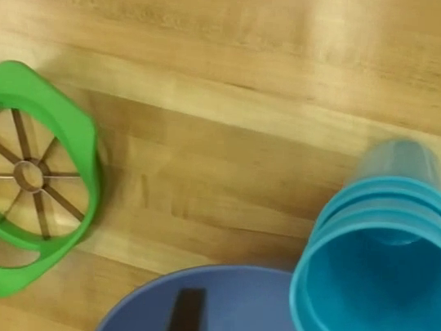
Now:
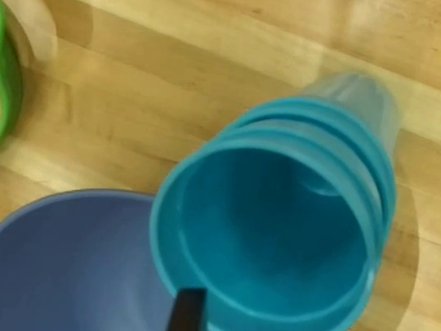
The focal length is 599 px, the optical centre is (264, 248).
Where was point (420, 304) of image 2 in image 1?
out of view
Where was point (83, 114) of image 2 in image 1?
[159, 199]
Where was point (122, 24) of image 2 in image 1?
[191, 120]
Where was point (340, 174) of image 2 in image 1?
out of view
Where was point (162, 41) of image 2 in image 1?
[227, 130]
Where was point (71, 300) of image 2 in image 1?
out of view
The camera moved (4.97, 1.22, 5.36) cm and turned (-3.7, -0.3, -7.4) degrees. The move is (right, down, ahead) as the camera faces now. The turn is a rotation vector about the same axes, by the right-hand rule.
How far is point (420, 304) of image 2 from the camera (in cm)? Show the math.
Match in image 1: out of view, so can't triangulate
Depth by eye ~ 37.9 cm
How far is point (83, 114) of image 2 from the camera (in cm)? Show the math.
Match in image 1: (159, 199)
Lens distortion: small
With the camera's turn undone = (159, 199) rotated by (3.7, 0.3, 7.4) degrees = (171, 147)
Disparity in x = 171 - 83 = 88 px
Pixels from centre = 171 - 264 = -93 px
Depth = (focal length * move right - pixels from centre * move ahead) / disparity = (599 * 4.97 - (-93) * 5.36) / 88 = (2977.03 - (-498.48)) / 88 = 3475.51 / 88 = 39.5 cm
